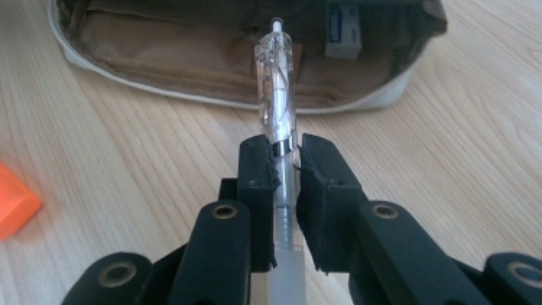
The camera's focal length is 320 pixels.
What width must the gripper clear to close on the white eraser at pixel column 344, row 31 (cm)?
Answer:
1.7 cm
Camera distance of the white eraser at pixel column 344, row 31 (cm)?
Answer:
17.5 cm
